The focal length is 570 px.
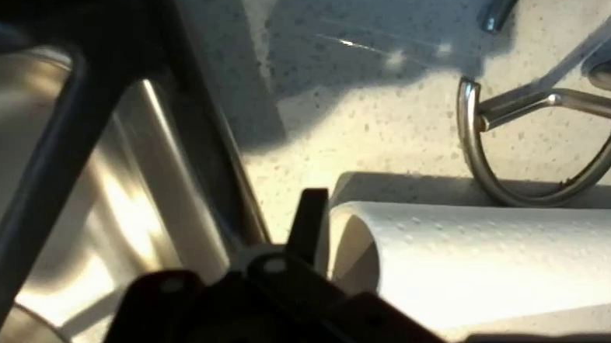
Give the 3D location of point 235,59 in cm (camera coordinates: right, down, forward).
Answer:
(-2.3, -3.8, 19.7)

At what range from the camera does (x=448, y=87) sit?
24.2 cm

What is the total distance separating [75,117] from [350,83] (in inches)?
4.28

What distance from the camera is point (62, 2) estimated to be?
0.133 m

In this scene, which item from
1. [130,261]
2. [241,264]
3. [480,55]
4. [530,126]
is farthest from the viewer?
[530,126]

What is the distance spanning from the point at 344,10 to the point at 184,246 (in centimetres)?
10.1

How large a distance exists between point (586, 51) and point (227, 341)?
245 mm

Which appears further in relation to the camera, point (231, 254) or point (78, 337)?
point (78, 337)

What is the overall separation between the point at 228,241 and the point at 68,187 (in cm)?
4.8

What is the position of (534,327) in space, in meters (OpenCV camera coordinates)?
(0.134, 0.092, 0.326)

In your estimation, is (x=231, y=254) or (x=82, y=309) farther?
(x=82, y=309)

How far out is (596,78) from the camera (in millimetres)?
268

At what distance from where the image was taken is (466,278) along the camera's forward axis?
0.214 m

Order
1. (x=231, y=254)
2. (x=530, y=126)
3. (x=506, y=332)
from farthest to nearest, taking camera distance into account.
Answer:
(x=506, y=332) > (x=530, y=126) > (x=231, y=254)

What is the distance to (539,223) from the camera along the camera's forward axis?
24.5 centimetres

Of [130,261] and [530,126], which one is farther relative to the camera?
[530,126]

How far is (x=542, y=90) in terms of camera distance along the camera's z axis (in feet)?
0.842

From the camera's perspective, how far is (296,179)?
0.223m

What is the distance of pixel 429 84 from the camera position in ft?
0.779

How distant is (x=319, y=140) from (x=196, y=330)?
0.125m

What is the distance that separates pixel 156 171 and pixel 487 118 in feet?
0.463

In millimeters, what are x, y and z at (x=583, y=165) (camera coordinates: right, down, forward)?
(155, -3, 304)

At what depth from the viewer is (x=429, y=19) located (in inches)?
8.93
